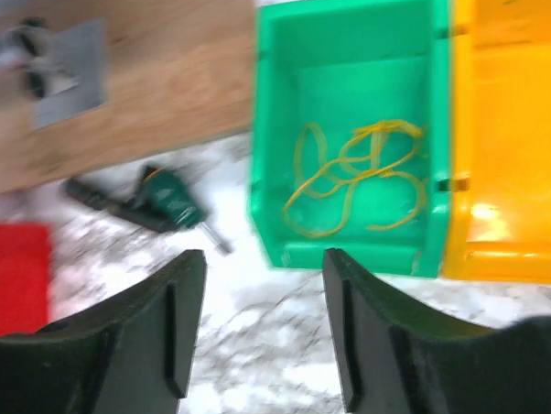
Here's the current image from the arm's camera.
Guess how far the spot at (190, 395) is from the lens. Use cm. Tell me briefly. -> About 32.3 cm.
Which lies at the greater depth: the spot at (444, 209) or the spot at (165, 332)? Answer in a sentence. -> The spot at (444, 209) is further.
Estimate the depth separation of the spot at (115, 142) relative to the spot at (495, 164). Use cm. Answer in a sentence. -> The gap is 10.2 cm.
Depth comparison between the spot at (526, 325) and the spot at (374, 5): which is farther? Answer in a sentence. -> It's the spot at (374, 5).
